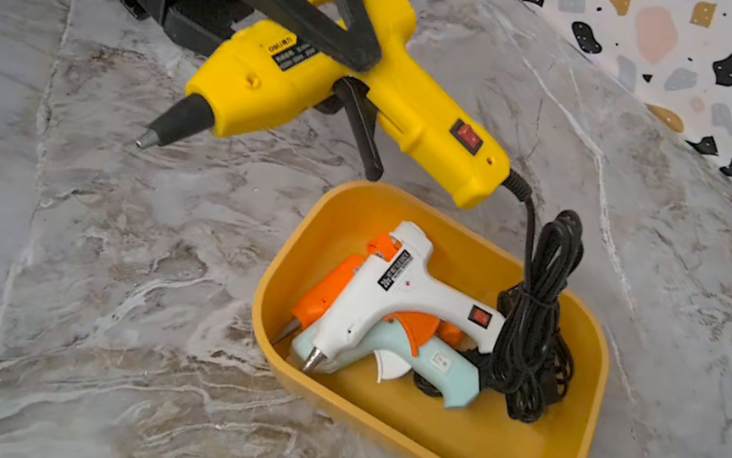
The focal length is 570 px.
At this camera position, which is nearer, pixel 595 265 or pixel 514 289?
pixel 514 289

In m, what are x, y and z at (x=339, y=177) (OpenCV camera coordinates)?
(-0.020, -0.042, 0.522)

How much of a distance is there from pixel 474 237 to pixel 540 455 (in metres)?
0.162

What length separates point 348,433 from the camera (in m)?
0.407

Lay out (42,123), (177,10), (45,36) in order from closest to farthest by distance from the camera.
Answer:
(177,10) < (42,123) < (45,36)

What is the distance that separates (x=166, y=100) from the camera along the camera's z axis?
1.746ft

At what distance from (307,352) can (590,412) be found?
0.199 m

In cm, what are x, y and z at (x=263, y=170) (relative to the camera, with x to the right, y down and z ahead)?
(-8.5, -4.6, 51.1)

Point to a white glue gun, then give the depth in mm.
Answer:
(399, 292), 384 mm

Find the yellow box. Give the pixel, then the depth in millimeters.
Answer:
[479,442], 416 millimeters

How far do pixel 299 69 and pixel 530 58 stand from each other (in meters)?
0.499

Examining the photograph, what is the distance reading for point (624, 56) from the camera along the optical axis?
0.679 meters

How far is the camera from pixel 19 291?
425 mm

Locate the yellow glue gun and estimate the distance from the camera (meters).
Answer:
(285, 86), 0.231 meters

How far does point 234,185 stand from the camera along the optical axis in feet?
1.634

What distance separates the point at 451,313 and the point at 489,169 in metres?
0.152

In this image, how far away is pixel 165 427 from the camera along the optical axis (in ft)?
1.286

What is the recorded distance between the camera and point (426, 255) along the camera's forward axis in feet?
1.281

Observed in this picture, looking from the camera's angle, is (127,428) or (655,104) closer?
(127,428)

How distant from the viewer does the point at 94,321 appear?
1.382 feet
